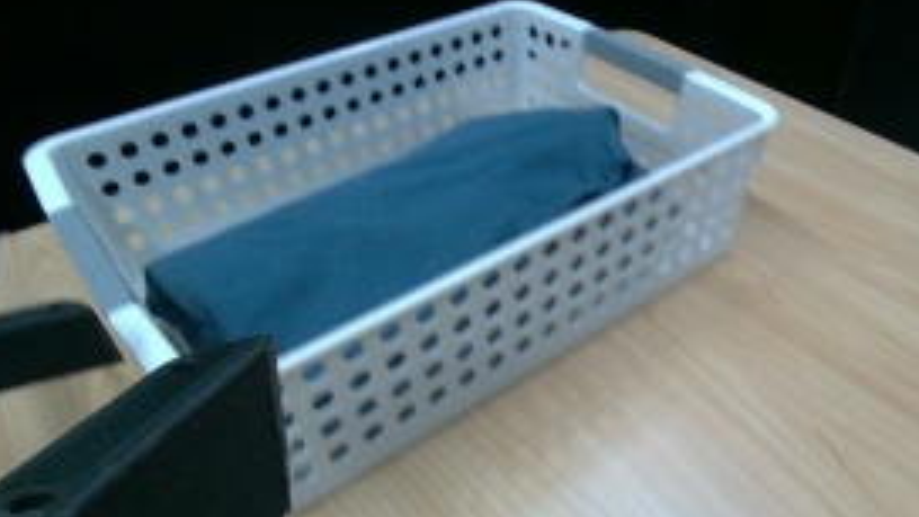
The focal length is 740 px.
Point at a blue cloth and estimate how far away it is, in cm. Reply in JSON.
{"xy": [302, 268], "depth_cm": 31.8}
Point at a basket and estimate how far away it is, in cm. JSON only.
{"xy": [356, 393], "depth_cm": 26.7}
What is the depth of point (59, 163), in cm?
33.8
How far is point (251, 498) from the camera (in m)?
0.08
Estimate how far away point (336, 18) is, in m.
1.09
